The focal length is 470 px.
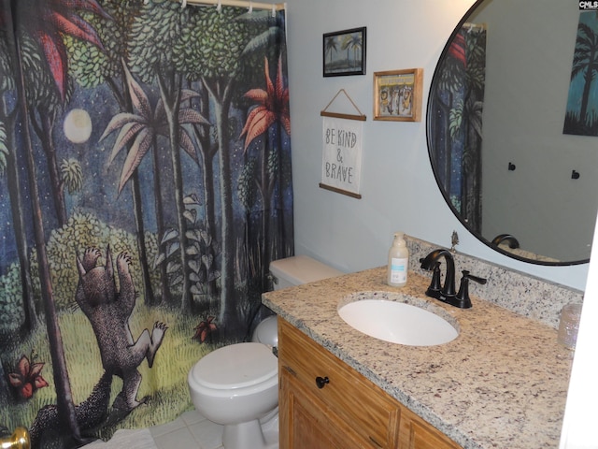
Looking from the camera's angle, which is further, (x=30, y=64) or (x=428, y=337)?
(x=30, y=64)

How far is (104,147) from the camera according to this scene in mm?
1957

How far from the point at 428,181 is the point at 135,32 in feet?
4.34

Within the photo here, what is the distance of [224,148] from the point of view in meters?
2.21

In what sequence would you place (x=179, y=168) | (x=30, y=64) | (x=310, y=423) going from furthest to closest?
(x=179, y=168)
(x=30, y=64)
(x=310, y=423)

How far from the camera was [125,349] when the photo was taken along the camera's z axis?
7.18ft

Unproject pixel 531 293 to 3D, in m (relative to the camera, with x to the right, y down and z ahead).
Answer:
(0.65, 0.19, 1.33)

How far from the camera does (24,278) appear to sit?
1887 millimetres

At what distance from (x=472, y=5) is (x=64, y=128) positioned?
1.54 m

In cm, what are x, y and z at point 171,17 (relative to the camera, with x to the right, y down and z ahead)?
(-54, -87, 198)

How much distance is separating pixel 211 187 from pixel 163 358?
2.87 ft

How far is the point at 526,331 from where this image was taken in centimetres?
125

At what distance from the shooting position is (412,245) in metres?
1.71

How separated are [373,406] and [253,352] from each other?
1.04 meters

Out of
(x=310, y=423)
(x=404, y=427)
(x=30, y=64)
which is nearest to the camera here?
(x=404, y=427)

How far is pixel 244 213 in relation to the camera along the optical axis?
7.63 feet

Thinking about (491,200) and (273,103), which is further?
(273,103)

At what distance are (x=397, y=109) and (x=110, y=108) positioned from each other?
1.16 m

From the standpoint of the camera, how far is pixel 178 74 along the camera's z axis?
6.71 ft

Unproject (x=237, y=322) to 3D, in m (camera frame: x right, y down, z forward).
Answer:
(-0.32, 0.51, 2.46)

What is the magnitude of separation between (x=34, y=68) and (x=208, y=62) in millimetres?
693

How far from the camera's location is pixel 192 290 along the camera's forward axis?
2285 millimetres

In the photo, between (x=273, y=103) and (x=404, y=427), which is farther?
(x=273, y=103)
